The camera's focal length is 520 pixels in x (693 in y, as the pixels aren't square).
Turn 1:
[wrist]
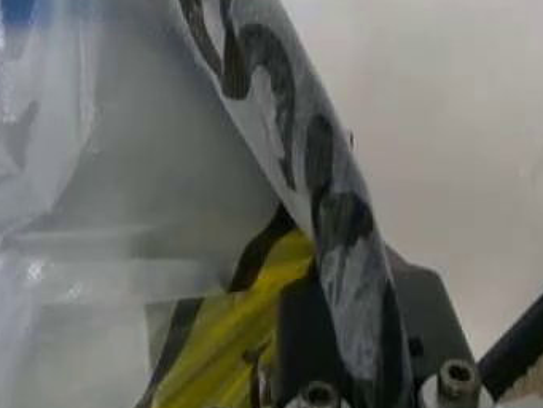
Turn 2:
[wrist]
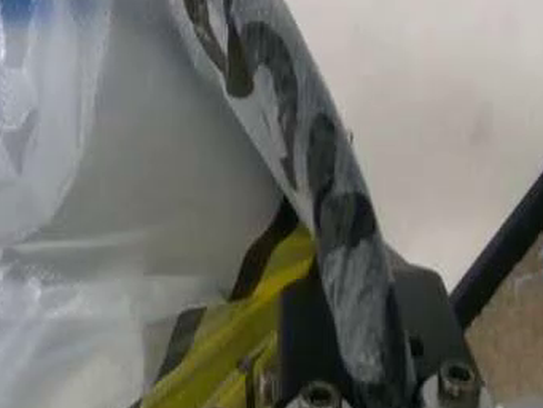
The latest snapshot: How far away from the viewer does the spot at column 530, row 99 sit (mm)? 496
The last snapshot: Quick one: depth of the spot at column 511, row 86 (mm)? 483
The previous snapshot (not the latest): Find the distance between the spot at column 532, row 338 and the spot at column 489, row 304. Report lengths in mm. 67
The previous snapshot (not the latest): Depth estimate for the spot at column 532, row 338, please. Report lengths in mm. 499
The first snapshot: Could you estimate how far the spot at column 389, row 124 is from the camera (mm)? 385
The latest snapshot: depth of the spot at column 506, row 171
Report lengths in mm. 521
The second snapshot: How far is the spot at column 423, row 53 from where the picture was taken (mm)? 438
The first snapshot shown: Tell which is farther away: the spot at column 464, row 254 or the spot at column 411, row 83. spot at column 464, row 254
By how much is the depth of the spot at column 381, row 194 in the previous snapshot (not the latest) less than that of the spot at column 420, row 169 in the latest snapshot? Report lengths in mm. 82
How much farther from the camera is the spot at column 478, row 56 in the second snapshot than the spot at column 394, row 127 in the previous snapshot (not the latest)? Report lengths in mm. 70
